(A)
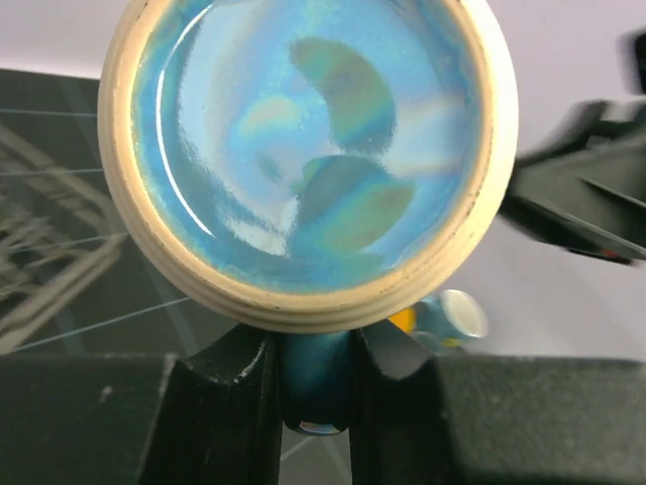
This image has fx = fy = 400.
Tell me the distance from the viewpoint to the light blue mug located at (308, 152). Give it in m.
0.083 m
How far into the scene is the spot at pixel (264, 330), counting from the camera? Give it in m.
0.097 m
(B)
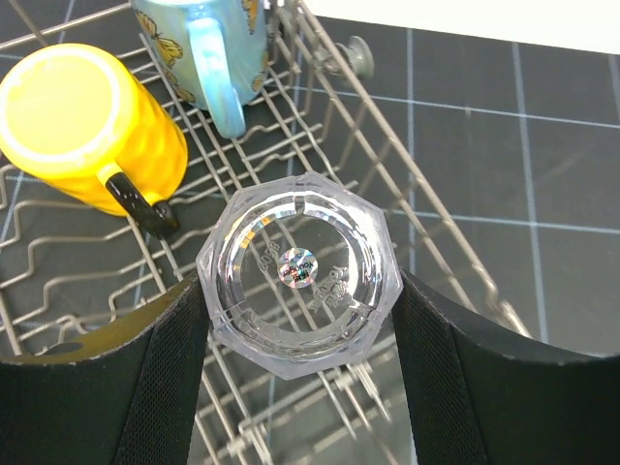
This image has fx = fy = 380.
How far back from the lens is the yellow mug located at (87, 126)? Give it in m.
0.208 m
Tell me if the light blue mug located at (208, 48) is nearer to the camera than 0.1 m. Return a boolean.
False
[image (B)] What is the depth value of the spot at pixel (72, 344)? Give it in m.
0.082 m
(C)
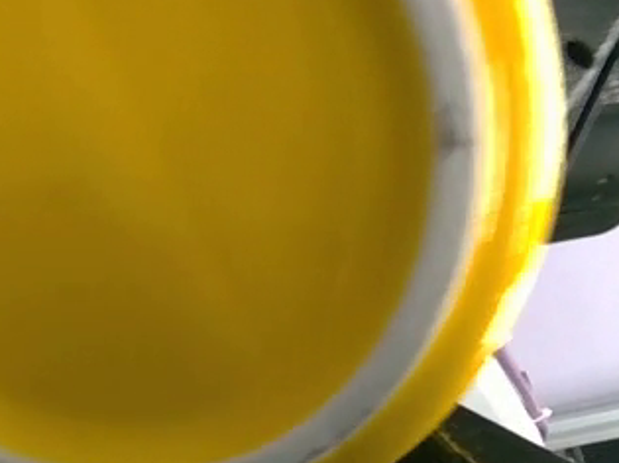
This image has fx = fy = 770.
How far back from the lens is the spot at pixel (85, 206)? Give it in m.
0.067 m
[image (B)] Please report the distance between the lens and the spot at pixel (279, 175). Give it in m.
0.310 m
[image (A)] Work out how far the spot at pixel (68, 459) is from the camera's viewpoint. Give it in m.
0.030 m
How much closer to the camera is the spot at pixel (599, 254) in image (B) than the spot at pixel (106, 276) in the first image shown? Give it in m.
0.127 m
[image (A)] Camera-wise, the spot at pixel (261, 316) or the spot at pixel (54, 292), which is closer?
The spot at pixel (261, 316)
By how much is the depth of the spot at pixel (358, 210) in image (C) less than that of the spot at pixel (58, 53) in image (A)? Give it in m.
0.505 m
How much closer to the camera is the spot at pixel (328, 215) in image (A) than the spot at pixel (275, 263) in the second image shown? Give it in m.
0.047 m
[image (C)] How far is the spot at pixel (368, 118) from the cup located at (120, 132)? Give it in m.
0.021 m
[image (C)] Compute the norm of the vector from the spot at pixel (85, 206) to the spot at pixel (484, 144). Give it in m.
0.034 m
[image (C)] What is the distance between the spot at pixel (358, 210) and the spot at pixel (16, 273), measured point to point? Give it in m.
0.031 m
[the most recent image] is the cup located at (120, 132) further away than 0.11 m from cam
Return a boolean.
False
